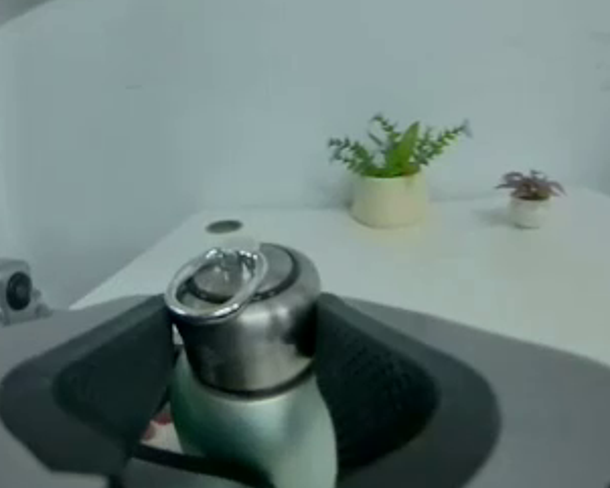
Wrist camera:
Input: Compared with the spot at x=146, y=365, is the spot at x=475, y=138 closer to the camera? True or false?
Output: False.
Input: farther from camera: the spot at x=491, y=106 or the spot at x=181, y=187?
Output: spot at x=181, y=187
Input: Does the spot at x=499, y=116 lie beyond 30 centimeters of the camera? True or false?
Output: True.
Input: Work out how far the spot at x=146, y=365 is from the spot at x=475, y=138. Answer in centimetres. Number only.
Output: 63.0
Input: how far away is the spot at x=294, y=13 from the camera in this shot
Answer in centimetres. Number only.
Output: 45.7
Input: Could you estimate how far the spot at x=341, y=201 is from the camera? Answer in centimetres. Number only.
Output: 60.5
